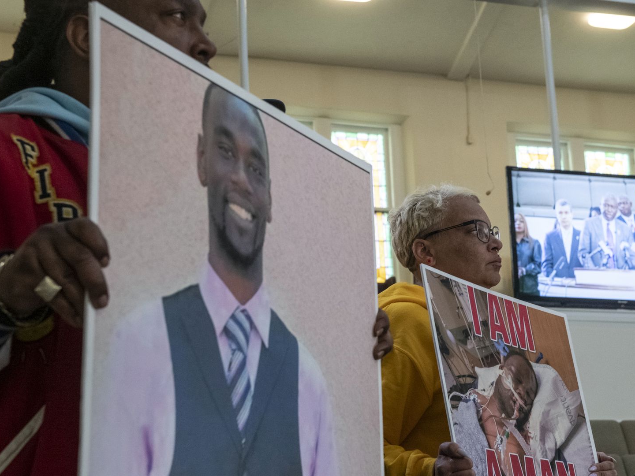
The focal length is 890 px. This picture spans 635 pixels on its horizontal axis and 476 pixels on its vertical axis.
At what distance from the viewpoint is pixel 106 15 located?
92 cm

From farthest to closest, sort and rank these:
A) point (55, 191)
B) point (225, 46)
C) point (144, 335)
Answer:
point (225, 46) → point (55, 191) → point (144, 335)

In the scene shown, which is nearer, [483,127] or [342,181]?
[342,181]

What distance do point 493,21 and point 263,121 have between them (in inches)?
291

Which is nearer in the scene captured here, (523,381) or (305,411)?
(305,411)

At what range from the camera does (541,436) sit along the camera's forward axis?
6.07 ft

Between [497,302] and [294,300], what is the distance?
915 millimetres

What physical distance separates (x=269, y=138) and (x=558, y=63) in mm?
8215

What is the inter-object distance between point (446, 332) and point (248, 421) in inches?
31.6

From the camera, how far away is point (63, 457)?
3.10 ft

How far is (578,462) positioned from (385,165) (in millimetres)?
7027

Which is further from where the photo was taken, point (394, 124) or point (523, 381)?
point (394, 124)

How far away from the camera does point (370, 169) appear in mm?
1417

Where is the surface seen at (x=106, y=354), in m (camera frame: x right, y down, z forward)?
(-0.20, 0.11, 0.87)

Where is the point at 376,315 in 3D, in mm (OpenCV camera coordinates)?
(90, 118, 1362)

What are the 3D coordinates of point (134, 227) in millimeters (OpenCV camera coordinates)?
(-189, -11, 925)

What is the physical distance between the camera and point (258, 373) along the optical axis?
1.07m

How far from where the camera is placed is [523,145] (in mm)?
9183

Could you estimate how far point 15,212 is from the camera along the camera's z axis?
3.51ft

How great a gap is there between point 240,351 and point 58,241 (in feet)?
0.96

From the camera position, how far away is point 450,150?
28.6 ft

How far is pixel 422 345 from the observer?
2099 millimetres

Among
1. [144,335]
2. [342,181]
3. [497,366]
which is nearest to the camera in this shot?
[144,335]
